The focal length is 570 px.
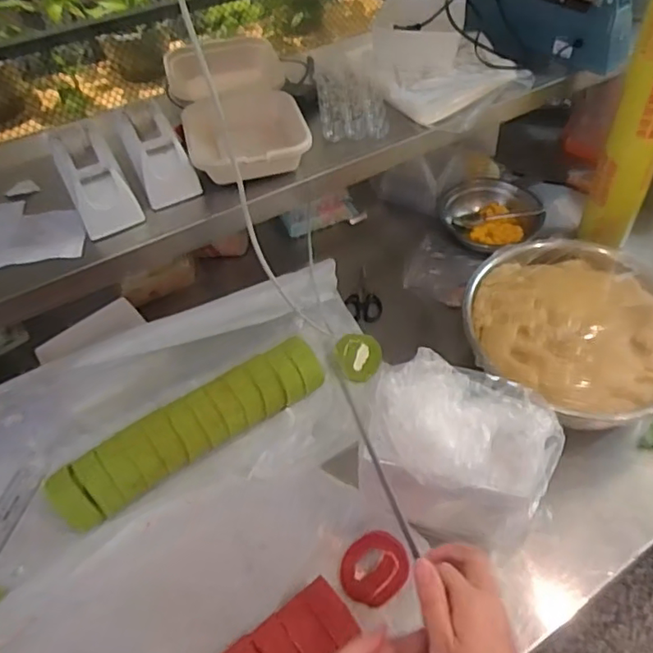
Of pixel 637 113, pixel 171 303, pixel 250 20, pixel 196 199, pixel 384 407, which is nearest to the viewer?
pixel 384 407

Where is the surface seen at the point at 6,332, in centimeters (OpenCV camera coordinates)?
(-51.4, 0.1, 97.3)

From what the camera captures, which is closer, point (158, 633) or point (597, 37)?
point (158, 633)

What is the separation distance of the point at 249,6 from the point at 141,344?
829 mm

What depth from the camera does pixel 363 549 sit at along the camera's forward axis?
27.35 inches

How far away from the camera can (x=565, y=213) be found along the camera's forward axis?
1063 millimetres

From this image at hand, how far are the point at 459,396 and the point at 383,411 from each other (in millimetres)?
78

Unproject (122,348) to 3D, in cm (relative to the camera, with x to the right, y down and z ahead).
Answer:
(-26.1, 2.3, 76.9)

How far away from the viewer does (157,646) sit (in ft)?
2.23

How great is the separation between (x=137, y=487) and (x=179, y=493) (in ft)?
0.18

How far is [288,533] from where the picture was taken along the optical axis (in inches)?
28.22

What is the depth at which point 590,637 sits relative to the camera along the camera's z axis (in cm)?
133.6

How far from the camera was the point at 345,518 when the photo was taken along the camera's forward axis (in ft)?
2.32

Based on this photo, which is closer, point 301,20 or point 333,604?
point 333,604

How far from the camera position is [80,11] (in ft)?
3.94

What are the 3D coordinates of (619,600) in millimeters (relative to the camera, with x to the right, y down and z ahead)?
(697, 634, 1386)

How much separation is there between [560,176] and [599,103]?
16.0cm

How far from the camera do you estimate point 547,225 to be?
41.34 inches

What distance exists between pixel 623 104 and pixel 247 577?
2.677 ft

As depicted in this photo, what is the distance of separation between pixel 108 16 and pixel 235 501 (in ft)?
3.30

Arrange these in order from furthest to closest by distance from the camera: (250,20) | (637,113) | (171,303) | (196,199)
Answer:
(250,20) → (171,303) → (637,113) → (196,199)

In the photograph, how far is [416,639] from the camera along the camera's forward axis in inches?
19.46

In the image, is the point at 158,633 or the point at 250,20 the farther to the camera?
the point at 250,20
